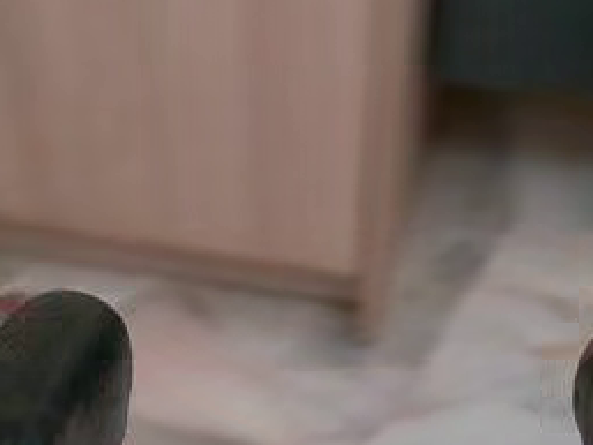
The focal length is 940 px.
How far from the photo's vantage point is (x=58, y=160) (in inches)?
34.99

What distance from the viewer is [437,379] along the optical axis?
0.901 metres

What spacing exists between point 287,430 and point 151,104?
31.8 centimetres

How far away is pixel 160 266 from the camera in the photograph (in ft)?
3.200

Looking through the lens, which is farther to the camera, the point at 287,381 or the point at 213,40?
the point at 287,381

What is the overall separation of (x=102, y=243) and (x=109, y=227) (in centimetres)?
3.7

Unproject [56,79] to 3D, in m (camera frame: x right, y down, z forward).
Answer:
(-0.214, -0.125, 0.837)

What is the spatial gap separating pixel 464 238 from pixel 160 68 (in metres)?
0.438

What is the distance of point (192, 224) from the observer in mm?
898

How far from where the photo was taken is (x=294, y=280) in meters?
0.920

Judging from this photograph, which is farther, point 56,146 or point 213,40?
point 56,146

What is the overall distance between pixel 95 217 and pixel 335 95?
0.287m

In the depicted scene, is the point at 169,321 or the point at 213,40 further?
the point at 169,321

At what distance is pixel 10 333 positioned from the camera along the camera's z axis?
3.59 inches

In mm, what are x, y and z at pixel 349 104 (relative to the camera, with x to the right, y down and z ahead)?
(42, -95, 785)

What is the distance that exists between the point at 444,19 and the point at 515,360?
13.32 inches

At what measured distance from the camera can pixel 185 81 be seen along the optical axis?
807 mm

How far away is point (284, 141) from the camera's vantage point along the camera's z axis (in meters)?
0.820

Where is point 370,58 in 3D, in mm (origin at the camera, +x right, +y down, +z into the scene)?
(57, -128, 756)

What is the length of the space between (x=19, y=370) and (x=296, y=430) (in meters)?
0.788

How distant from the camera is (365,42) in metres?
0.747
